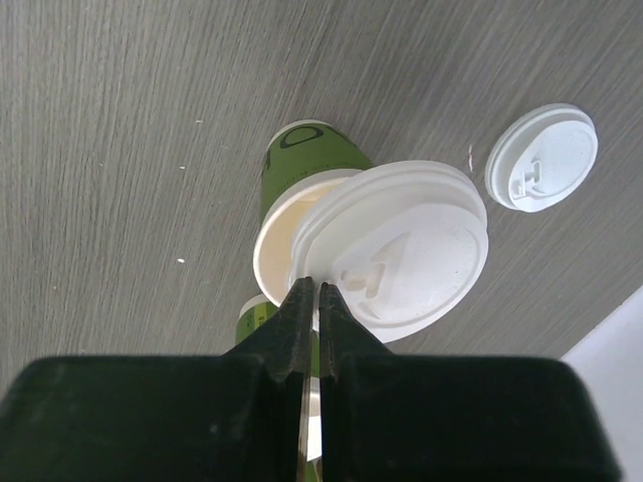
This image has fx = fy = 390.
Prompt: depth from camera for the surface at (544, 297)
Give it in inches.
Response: 17.3 inches.

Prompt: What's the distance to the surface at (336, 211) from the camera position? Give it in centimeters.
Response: 13.4 centimeters.

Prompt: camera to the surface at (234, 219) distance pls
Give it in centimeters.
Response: 29.5 centimeters.

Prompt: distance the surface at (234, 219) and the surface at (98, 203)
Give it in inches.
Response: 3.6 inches.

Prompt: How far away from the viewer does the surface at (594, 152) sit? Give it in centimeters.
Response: 30.7 centimeters.

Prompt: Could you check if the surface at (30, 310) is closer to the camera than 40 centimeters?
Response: Yep.

